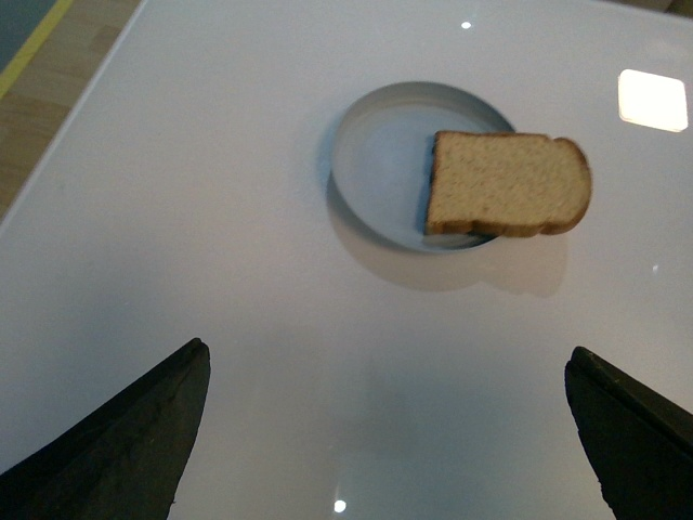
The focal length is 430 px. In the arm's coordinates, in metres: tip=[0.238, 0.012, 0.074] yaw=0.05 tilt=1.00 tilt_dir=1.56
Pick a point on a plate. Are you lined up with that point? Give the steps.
Plate: at (380, 151)
Where the gripper would land if lowered straight down: (314, 444)
Error right in the picture: about 0.052 m
Error up in the picture: about 0.274 m
Picture right, in the arm's axes = (cos(yaw), sin(yaw)) = (cos(0.05), sin(0.05)) = (0.999, 0.050)
Picture up, in the arm's axes = (-sin(yaw), cos(yaw)) = (-0.050, 0.999)
Move = error right * picture right + error up * picture up = 0.052 * (0.999, 0.050) + 0.274 * (-0.050, 0.999) = (0.038, 0.276) m
Target = tip + move = (0.238, 0.012) + (0.038, 0.276) = (0.276, 0.288) m
Length of the move = sqrt(0.038^2 + 0.276^2) = 0.279 m
Lined up (within 0.02 m)? 0.279 >= 0.02, so no
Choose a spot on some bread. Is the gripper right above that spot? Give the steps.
Bread: at (504, 182)
Where the gripper would land if lowered straight down: (314, 444)
Error right in the picture: about 0.155 m
Error up in the picture: about 0.216 m
Picture right, in the arm's axes = (cos(yaw), sin(yaw)) = (cos(0.05), sin(0.05)) = (0.999, 0.050)
Picture up, in the arm's axes = (-sin(yaw), cos(yaw)) = (-0.050, 0.999)
Move = error right * picture right + error up * picture up = 0.155 * (0.999, 0.050) + 0.216 * (-0.050, 0.999) = (0.144, 0.224) m
Target = tip + move = (0.238, 0.012) + (0.144, 0.224) = (0.382, 0.236) m
Length of the move = sqrt(0.144^2 + 0.224^2) = 0.266 m
Lined up (within 0.02 m)? 0.266 >= 0.02, so no
